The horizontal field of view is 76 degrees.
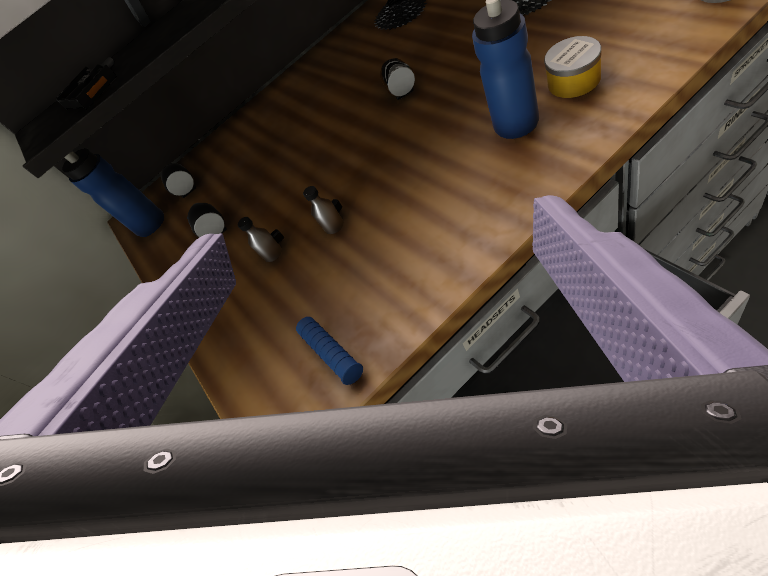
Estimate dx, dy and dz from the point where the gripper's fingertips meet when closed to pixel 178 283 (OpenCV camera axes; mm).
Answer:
(-66, 18, -45)

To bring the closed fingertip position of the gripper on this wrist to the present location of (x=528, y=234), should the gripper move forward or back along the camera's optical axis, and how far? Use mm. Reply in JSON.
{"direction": "forward", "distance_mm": 456}

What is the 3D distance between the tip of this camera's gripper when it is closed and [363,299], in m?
0.50

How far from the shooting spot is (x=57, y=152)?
791mm

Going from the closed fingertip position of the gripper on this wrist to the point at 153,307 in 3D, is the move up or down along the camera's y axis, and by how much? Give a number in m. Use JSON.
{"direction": "down", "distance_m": 0.025}

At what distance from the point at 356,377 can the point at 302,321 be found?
0.12 metres

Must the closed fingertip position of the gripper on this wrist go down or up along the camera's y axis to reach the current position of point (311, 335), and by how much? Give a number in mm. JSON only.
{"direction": "down", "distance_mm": 84}

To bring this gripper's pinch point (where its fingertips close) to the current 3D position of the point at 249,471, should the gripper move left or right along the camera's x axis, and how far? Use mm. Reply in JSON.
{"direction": "left", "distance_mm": 17}

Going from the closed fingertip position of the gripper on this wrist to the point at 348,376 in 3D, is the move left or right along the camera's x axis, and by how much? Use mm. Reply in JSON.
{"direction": "left", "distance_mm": 43}

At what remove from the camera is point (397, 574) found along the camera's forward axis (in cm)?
5.3

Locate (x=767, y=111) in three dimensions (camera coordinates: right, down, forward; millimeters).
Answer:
(796, -366, 1014)

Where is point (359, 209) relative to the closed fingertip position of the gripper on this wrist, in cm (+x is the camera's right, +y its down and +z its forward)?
(-3.9, -11.1, 60.4)

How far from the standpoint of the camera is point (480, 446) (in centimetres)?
6.9

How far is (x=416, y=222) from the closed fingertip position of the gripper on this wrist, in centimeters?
55.1

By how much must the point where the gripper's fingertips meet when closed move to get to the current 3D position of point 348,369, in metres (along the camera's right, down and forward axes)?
(-0.043, 0.122, 0.410)

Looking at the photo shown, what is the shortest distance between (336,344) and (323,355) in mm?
22

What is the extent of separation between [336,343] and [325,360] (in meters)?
0.03

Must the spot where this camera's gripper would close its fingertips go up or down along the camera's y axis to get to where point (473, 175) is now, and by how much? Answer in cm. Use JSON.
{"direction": "up", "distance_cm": 15.5}

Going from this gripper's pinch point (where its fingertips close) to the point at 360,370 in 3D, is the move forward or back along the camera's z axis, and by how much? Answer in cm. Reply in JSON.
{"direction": "forward", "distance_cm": 42.7}

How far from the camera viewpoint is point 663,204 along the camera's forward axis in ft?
3.04
